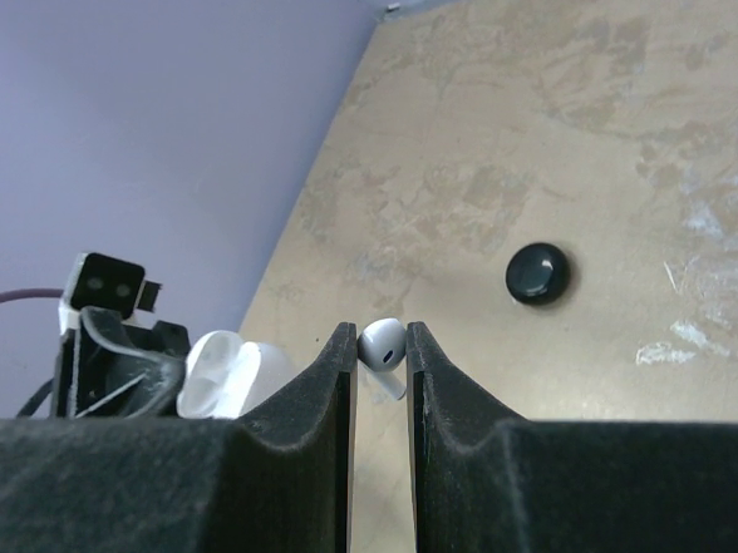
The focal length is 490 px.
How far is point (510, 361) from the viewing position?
369 mm

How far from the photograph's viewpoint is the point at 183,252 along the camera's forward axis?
2.276ft

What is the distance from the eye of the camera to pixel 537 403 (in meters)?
0.341

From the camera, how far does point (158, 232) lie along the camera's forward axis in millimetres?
670

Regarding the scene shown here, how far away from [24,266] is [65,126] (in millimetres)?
175

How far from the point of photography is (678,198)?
12.41 inches

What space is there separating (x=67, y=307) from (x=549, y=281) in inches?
12.83

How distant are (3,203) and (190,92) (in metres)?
0.256

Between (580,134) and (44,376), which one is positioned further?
(44,376)

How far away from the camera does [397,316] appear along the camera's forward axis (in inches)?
18.89

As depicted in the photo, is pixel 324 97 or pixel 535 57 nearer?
pixel 535 57

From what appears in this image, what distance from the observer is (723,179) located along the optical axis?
0.979 ft

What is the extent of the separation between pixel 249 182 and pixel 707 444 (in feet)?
2.402

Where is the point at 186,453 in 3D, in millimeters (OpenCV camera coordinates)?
(-13, 12, 34)

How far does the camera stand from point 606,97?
0.384m

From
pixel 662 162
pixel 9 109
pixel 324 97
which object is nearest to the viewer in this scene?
pixel 662 162

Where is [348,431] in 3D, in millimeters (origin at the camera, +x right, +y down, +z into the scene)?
(-4, 33, 105)

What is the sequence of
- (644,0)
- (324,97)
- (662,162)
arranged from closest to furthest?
(662,162)
(644,0)
(324,97)

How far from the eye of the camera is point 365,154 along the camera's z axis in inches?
24.67

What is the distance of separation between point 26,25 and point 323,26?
1.214ft

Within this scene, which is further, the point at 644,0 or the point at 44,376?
the point at 44,376

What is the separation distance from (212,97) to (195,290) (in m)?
0.268

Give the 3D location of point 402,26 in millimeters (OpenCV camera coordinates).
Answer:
(46, -342, 672)
